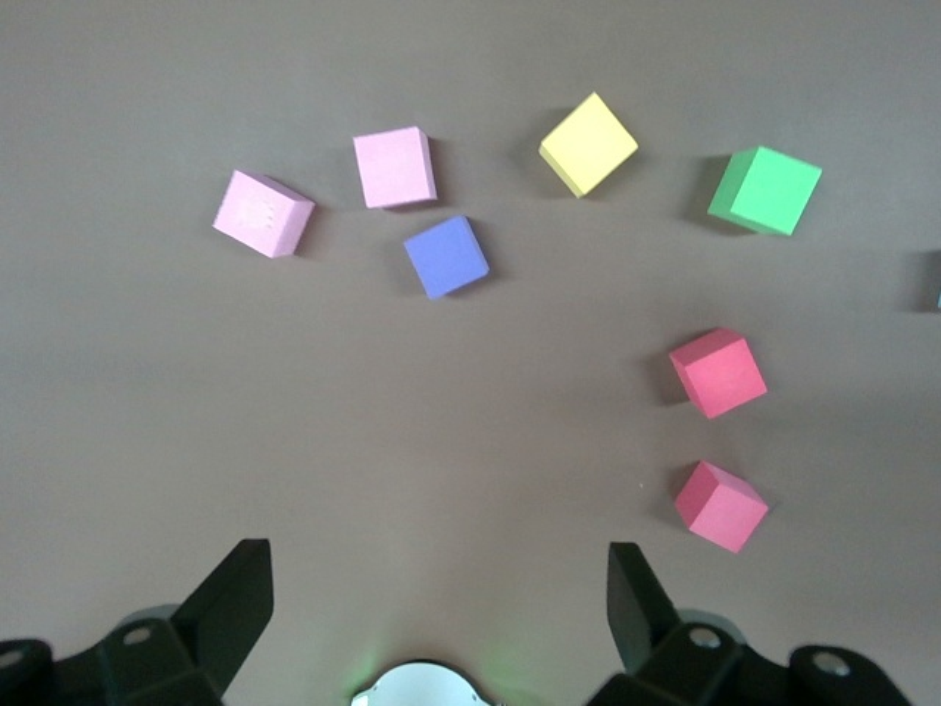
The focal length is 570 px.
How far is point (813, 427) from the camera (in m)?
0.62
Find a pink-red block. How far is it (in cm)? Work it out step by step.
Pixel: (721, 508)
Opposite edges: (702, 536), (738, 478)
Apparent span = sqrt((738 - 702)^2 + (536 - 478)^2) = 68 px
Actual span: about 7.1 cm
Distance from the camera = focal length * actual span / apparent span = 570 * 7.1 / 68 = 59.5 cm
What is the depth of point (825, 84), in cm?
53.8
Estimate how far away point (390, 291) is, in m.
0.61
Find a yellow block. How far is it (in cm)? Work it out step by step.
Pixel: (590, 143)
Opposite edges: (556, 173), (617, 119)
Apparent span = sqrt((617 - 556)^2 + (173 - 119)^2) = 81 px
Actual span: about 6.9 cm
Distance from the camera = focal length * actual span / apparent span = 570 * 6.9 / 81 = 48.6 cm
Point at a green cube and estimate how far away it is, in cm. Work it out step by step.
Pixel: (766, 187)
Opposite edges: (724, 175), (805, 206)
Apparent span = sqrt((805 - 724)^2 + (206 - 175)^2) = 87 px
Actual span: about 7.9 cm
Distance from the camera = focal length * actual span / apparent span = 570 * 7.9 / 87 = 51.8 cm
